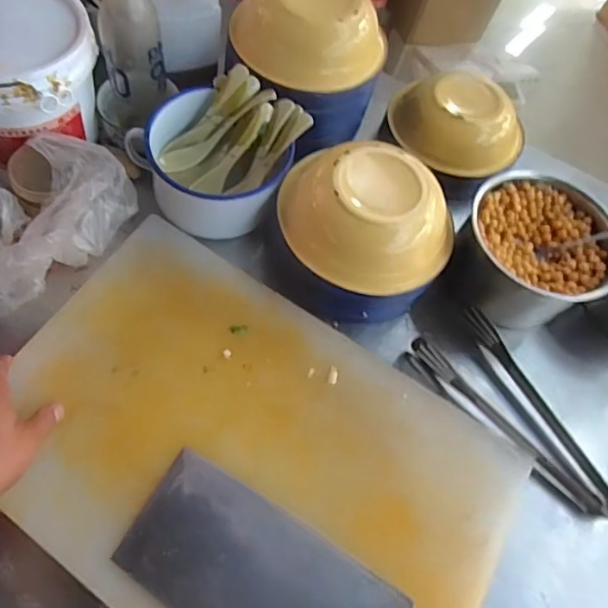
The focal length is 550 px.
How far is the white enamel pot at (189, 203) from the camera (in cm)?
65.1
